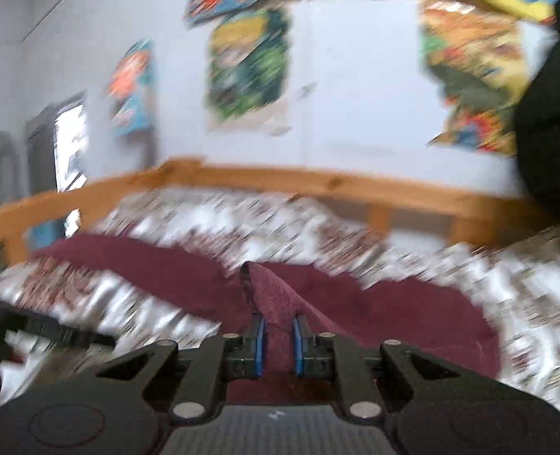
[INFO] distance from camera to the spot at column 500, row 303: 35.6 cm
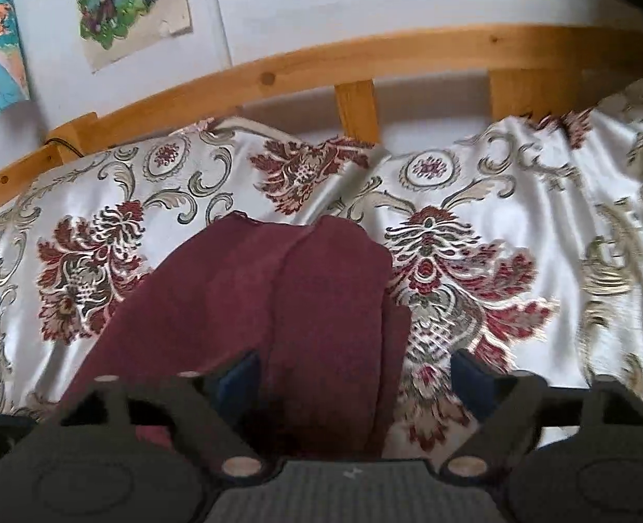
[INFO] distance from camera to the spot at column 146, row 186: 43.9 cm
